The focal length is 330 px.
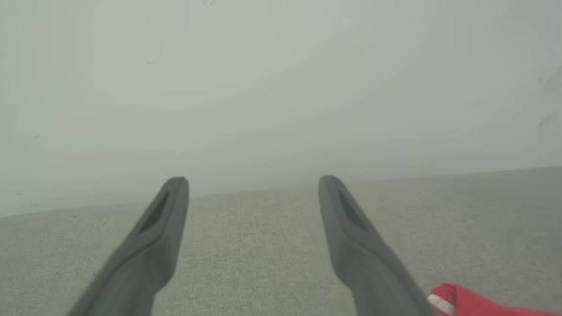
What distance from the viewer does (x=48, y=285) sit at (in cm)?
29.1

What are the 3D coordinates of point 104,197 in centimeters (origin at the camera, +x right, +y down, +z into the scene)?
(-34.5, 7.7, 63.0)

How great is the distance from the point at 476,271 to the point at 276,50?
443 millimetres

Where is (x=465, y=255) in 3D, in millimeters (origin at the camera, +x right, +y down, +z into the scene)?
(185, 97, 334)

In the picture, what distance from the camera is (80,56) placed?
0.524 metres

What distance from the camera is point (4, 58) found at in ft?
1.648

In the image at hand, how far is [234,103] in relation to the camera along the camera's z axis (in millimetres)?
603

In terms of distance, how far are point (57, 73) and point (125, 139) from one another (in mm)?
151

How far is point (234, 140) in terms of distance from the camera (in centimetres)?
63.1

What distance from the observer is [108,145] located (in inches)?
23.26

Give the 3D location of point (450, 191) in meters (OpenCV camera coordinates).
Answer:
(0.239, 0.046, 0.474)

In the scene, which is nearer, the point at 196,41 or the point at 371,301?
the point at 371,301

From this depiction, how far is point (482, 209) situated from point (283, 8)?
0.425m

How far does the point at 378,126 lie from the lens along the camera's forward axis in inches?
26.86

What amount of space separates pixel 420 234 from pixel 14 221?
50.2 cm

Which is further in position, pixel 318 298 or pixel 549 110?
pixel 549 110

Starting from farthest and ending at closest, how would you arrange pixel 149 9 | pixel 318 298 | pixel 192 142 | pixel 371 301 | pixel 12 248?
pixel 192 142 → pixel 149 9 → pixel 12 248 → pixel 318 298 → pixel 371 301

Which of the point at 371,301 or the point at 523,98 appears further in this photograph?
the point at 523,98

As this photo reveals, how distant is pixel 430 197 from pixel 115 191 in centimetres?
55.3

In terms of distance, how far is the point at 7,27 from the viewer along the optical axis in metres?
0.486

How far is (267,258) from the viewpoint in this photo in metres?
0.328

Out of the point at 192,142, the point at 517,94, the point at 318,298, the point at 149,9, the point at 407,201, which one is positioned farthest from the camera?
the point at 517,94

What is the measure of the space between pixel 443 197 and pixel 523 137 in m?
0.479
